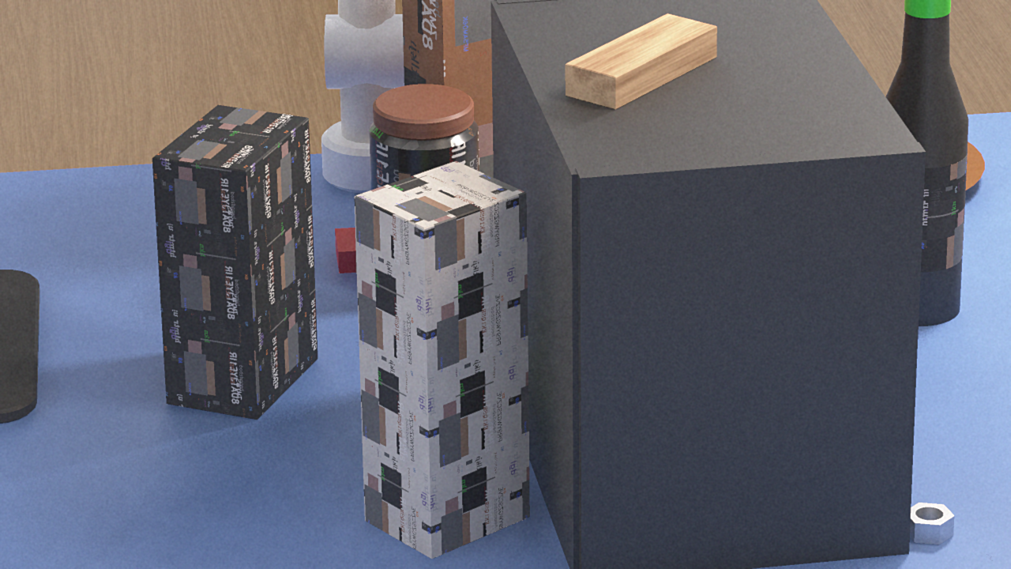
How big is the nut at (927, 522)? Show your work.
Actual size ≈ 2.6 cm
Edges: (911, 522), (953, 524)
Apparent size = √((953 - 911)² + (524 - 522)²) = 42 px
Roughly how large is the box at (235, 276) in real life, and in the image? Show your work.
Actual size ≈ 19.8 cm
Edges: (229, 107), (241, 416)
Apparent size = √((241 - 229)² + (416 - 107)²) = 309 px
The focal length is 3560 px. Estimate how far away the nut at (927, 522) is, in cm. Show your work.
Depth = focal length · actual size / apparent size = 3560 · 2.6 / 42 = 220.4 cm
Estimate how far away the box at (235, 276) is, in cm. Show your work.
Depth = focal length · actual size / apparent size = 3560 · 19.8 / 309 = 228.1 cm
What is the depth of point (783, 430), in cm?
204.9
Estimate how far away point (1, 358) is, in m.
2.33
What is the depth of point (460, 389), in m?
2.07
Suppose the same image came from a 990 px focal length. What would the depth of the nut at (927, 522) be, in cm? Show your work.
Depth = focal length · actual size / apparent size = 990 · 2.6 / 42 = 61.3 cm
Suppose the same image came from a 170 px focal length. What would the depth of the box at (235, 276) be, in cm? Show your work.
Depth = focal length · actual size / apparent size = 170 · 19.8 / 309 = 10.9 cm
